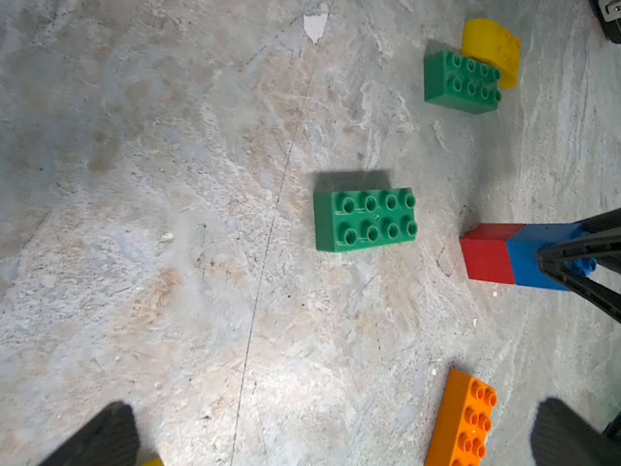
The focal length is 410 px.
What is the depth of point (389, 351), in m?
0.267
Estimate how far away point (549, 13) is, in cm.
41.8
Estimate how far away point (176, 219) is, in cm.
19.4
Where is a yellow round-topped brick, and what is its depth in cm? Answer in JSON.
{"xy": [490, 51], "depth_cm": 32.2}
